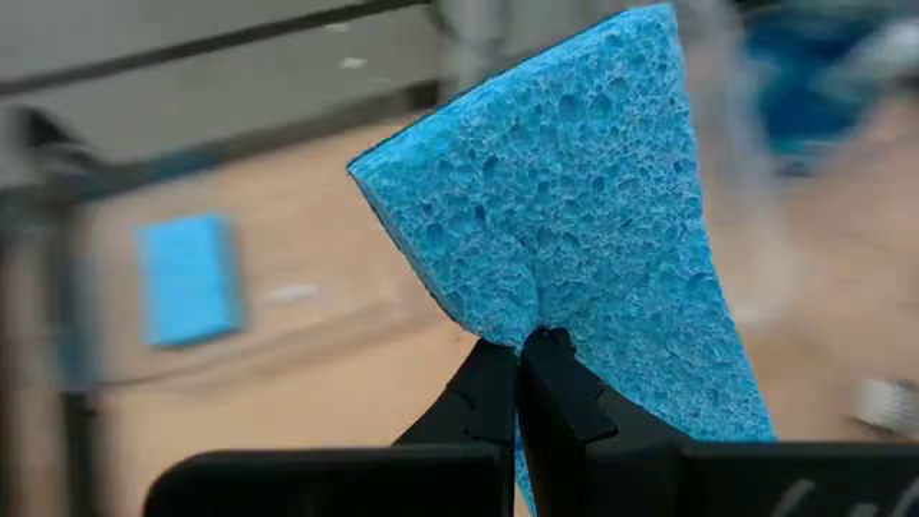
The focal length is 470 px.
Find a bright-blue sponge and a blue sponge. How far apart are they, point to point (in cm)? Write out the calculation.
Bright-blue sponge: pixel (193, 310), depth ~ 35.3 cm
Blue sponge: pixel (534, 193), depth ~ 9.3 cm
Gap across the image ~ 22.6 cm
Depth gap = 35.3 - 9.3 = 26.0 cm
Straight-line distance = sqrt(gap across the image**2 + depth gap**2) = sqrt(22.6**2 + 26.0**2) = 34.4 cm
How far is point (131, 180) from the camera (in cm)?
40.2
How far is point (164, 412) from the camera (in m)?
0.342
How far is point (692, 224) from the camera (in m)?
0.108
